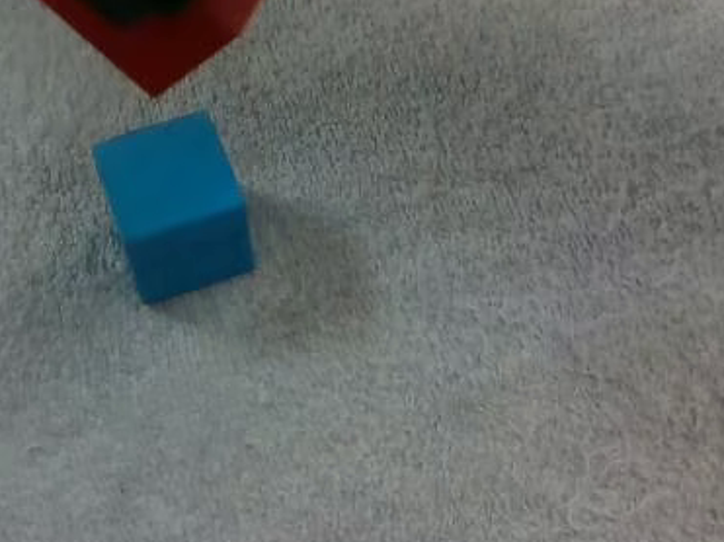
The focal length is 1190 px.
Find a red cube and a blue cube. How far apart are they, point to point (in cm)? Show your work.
Red cube: at (160, 32), depth ~ 28.6 cm
Blue cube: at (174, 203), depth ~ 34.6 cm
Offset in the image plane ~ 3.3 cm
Depth offset = 34.6 - 28.6 = 6.0 cm
Total distance = sqrt(offset in the image plane**2 + depth offset**2) = sqrt(3.3**2 + 6.0**2) = 6.8 cm
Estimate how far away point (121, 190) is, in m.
0.35
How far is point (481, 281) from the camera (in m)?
0.37
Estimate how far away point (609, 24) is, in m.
0.41
